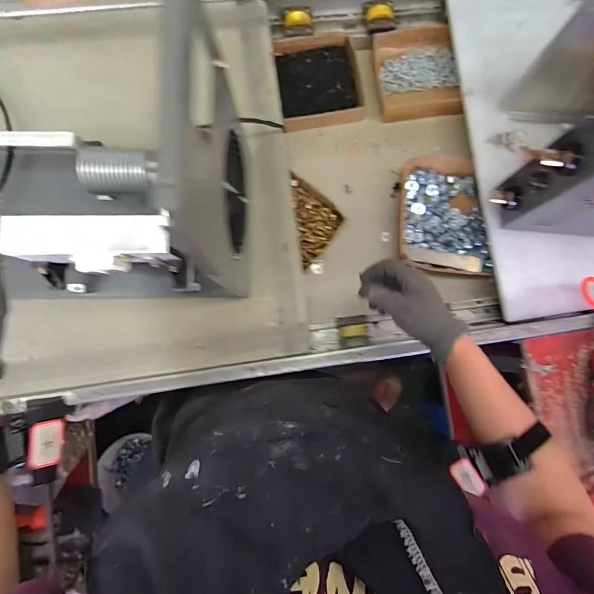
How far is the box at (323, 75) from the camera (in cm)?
73.1
